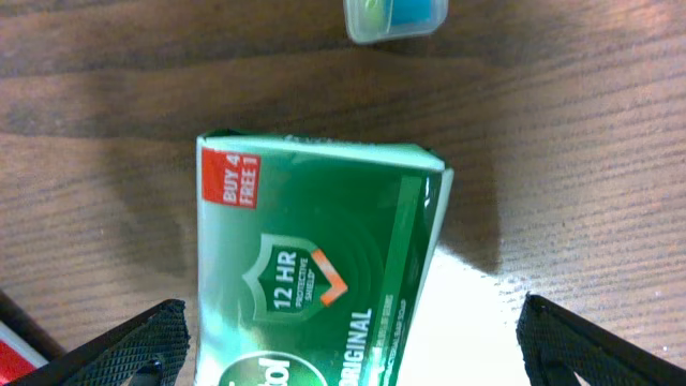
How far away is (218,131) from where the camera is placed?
95 mm

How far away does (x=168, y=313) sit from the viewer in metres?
0.087

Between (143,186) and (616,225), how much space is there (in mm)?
140

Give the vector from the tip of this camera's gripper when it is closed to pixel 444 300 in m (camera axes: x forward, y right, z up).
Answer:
(0.015, 0.032, 0.000)

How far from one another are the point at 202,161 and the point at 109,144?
0.044 meters

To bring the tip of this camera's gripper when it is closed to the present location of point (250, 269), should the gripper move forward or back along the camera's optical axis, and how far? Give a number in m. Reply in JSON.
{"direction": "back", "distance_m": 0.018}

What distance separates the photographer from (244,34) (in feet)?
0.291

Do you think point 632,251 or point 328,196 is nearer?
point 328,196

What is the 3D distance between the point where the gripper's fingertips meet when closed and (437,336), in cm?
3.9

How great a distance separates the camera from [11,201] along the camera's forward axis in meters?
0.102

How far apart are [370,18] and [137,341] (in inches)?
3.45

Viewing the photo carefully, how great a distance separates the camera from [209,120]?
95 mm

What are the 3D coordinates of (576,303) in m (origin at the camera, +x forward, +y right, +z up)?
(0.110, 0.074, -0.035)

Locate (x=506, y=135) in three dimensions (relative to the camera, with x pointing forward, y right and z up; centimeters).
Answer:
(9.6, 4.4, 1.6)

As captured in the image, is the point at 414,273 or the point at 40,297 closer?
the point at 414,273

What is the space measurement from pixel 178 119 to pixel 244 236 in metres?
0.043

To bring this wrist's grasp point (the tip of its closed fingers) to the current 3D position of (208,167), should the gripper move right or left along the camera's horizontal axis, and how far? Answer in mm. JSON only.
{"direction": "left", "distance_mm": 28}

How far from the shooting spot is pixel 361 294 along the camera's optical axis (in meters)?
0.079

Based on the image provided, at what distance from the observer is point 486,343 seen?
11.5 centimetres

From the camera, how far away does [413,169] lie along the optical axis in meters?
0.072

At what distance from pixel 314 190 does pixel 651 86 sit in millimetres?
94

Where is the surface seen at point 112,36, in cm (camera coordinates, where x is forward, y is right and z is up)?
(8.9, -6.0, 4.0)

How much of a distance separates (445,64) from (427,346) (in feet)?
0.289

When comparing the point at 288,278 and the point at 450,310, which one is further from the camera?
the point at 450,310

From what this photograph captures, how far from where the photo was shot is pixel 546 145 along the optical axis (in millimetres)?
96
